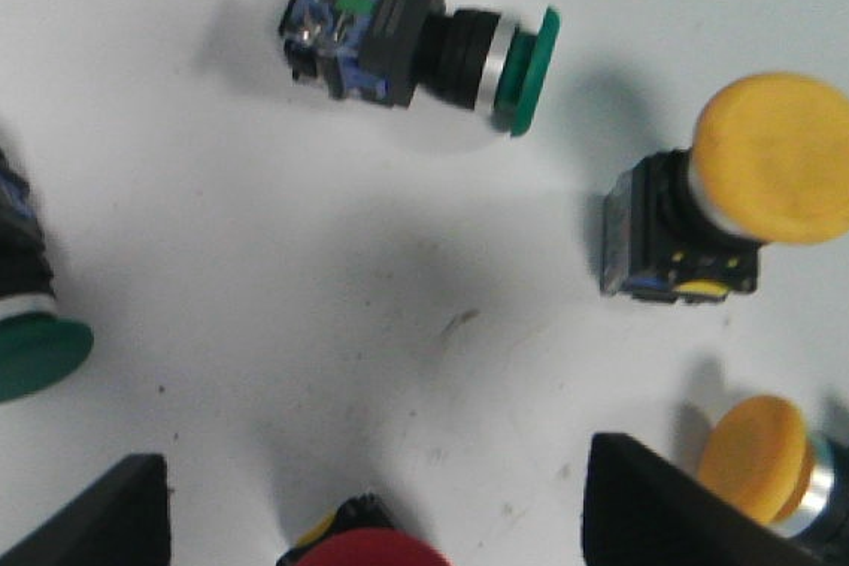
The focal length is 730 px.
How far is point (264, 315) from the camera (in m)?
0.222
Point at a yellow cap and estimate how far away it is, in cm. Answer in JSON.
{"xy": [784, 142], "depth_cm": 15.1}
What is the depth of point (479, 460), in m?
0.214
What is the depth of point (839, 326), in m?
0.224
